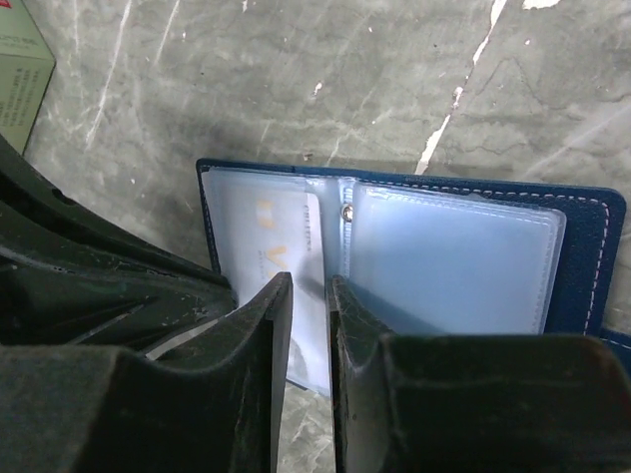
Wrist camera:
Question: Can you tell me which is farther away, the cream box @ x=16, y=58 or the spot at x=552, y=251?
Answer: the cream box @ x=16, y=58

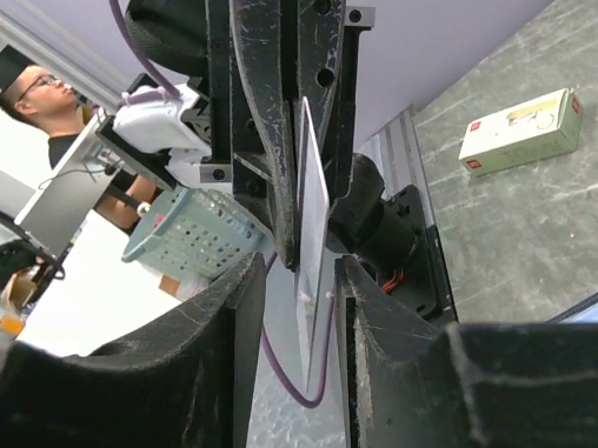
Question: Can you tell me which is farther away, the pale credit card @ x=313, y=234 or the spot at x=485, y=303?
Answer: the spot at x=485, y=303

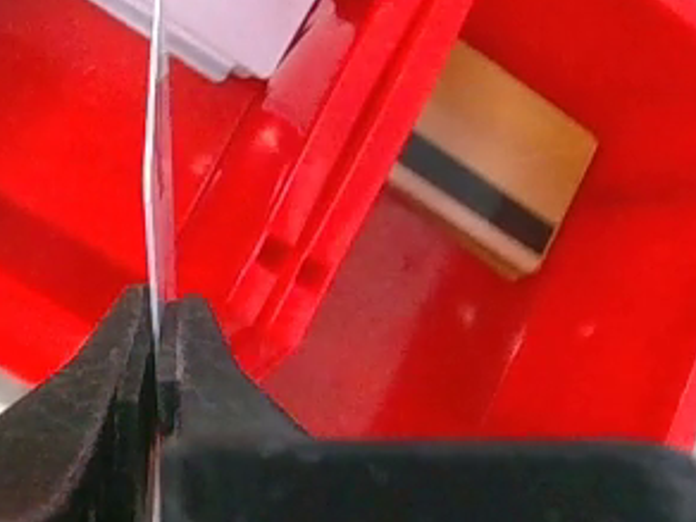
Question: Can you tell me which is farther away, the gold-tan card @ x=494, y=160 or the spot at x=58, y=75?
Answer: the gold-tan card @ x=494, y=160

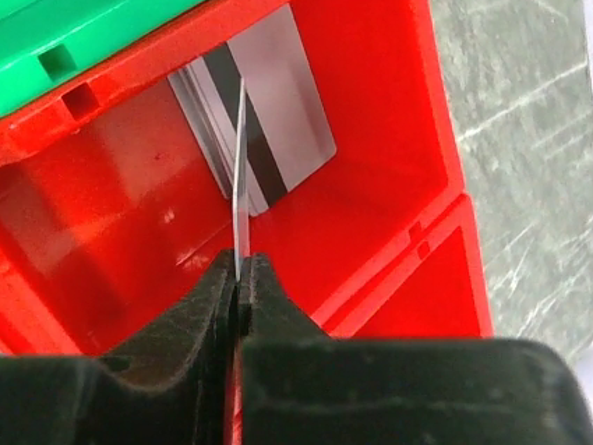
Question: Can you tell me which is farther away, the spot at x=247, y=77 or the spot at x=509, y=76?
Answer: the spot at x=509, y=76

